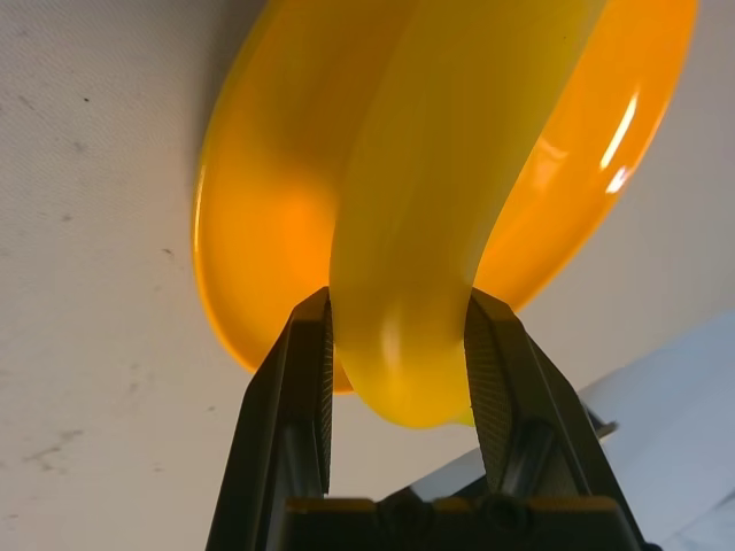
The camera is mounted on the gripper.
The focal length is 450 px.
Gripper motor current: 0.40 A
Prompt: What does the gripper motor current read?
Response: The gripper motor current reads 0.40 A.

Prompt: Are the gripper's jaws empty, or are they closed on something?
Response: The jaws are closed on a smooth, curved object.

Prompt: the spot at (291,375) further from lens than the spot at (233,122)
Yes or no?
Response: No.

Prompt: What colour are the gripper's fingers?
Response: The gripper's fingers are black.

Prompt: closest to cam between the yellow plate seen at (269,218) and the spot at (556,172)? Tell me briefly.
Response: The yellow plate seen at (269,218) is nearer.

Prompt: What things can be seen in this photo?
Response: There is a banana-like object, a shiny plate or shallow dish, a pair of gripper jaws and a pale surface with dark specks.

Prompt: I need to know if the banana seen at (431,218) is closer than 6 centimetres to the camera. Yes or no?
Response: No.

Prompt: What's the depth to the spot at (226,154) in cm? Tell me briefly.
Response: Close to 12 centimetres.

